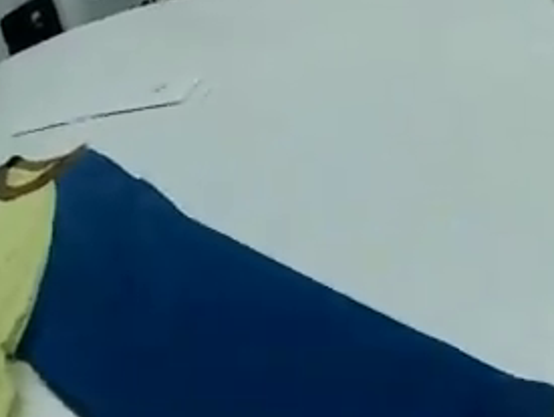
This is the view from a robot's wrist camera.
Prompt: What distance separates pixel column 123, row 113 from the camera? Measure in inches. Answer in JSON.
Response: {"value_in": 17.4}

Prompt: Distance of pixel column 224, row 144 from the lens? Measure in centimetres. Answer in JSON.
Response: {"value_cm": 33.4}

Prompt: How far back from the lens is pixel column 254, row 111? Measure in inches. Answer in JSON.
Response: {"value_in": 14.3}

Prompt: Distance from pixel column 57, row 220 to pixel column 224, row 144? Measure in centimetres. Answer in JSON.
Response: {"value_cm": 14.3}

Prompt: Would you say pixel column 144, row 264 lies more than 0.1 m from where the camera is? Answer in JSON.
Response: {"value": true}

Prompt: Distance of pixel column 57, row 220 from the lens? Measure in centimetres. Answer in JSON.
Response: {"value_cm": 28.8}

